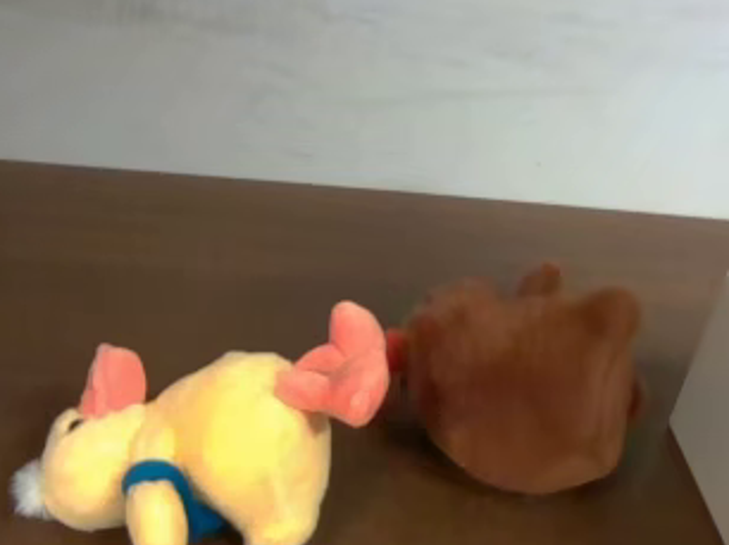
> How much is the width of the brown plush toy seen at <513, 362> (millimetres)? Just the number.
98
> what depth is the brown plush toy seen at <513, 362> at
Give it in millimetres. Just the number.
328
